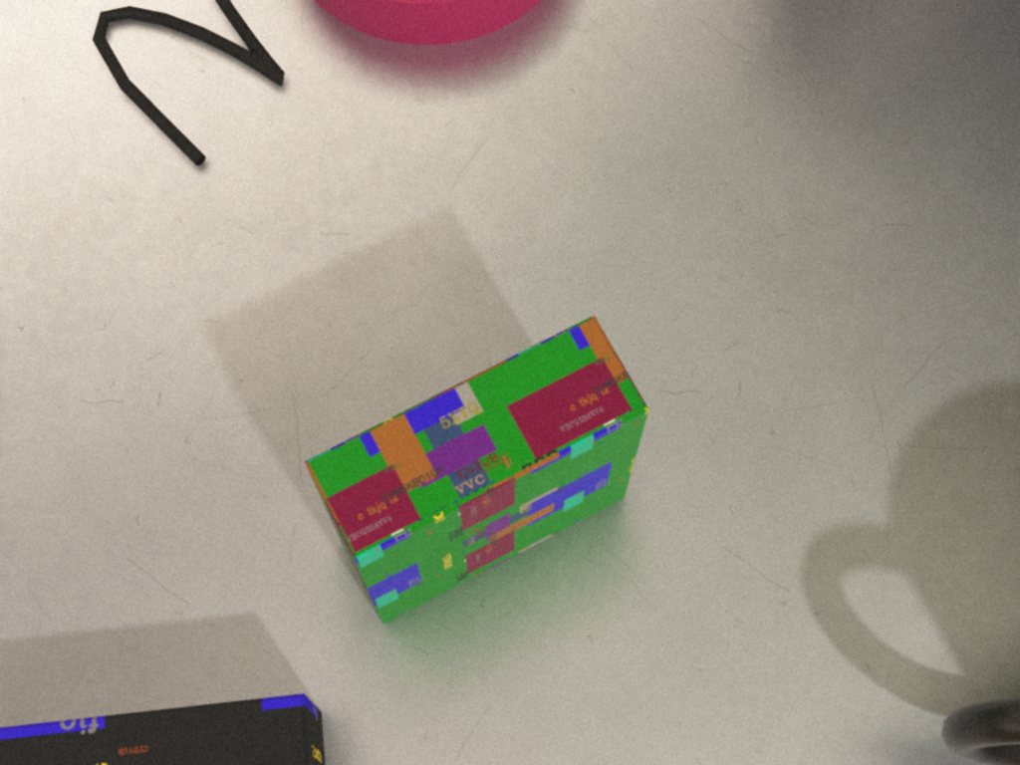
Question: How far back from the lens is pixel column 370, row 535? (Unit: m)
Answer: It's roughly 0.368 m from the lens.

Question: I need to know which is nearer the camera, pixel column 257, row 362 or pixel column 949, row 725.
Answer: The nearer one is pixel column 949, row 725.

Question: Along the viewing direction, how far away is the box at column 483, row 468? (Unit: m)
Answer: Around 0.373 m.

Question: I need to know: is pixel column 935, row 691 nearer the camera than pixel column 596, row 371 is? Return a boolean.
Answer: false

Question: Tell me how far into the scene pixel column 503, row 370 sits, measured from the camera. (Unit: m)
Answer: Around 0.380 m.

